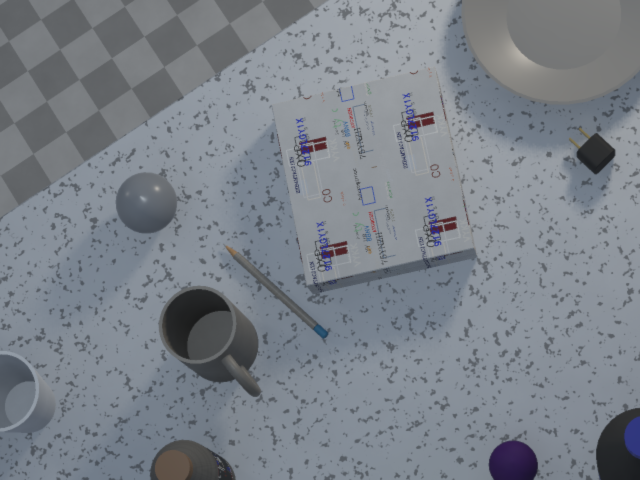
point-to-point distance pixel (300, 435)–the pen seen at (278, 293): 0.13 m.
the charger seen at (594, 152) distance from the ball seen at (513, 462): 0.29 m.
depth reading for the box seen at (373, 181): 1.76 m.
depth at the ball seen at (513, 462): 1.68 m.
the pen seen at (278, 293) camera range: 1.78 m.
the charger seen at (594, 152) distance from lens: 1.75 m.
range the box seen at (373, 181) to pixel (305, 197): 0.06 m.
